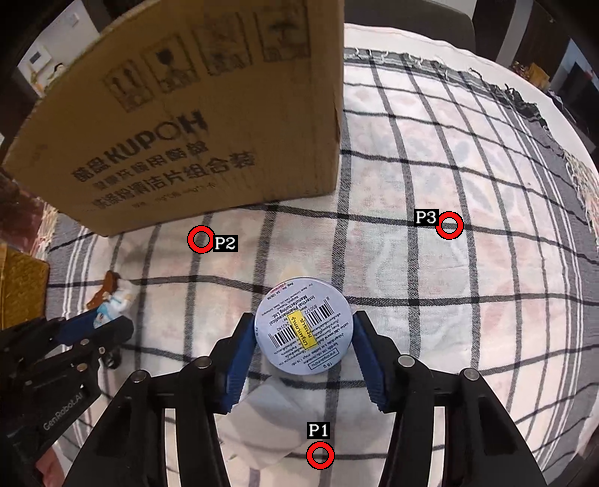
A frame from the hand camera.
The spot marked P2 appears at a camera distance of 16.5 centimeters.
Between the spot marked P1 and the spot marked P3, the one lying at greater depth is the spot marked P3.
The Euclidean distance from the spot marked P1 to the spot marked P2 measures 18.1 centimeters.
